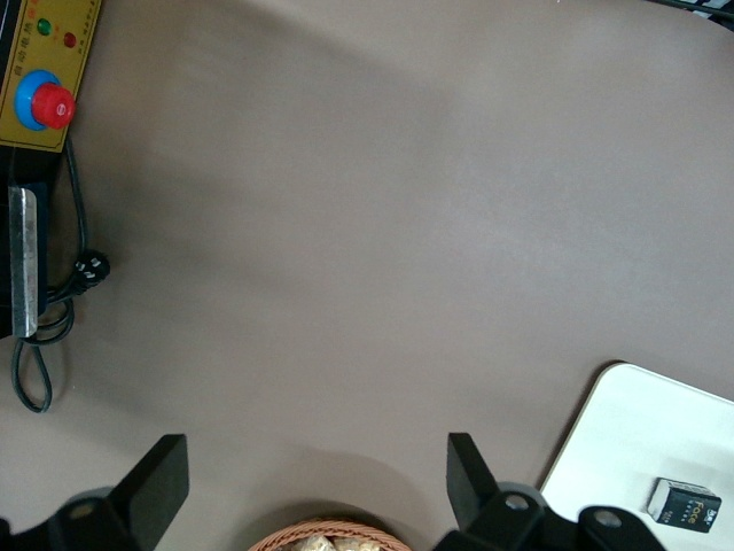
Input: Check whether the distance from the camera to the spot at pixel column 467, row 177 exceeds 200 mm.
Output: Yes
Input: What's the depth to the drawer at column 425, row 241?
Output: I'd need a view that shows the drawer, and this one doesn't.
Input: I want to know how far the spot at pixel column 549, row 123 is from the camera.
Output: 476 mm
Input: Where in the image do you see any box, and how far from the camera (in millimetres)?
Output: column 685, row 503, 532 mm
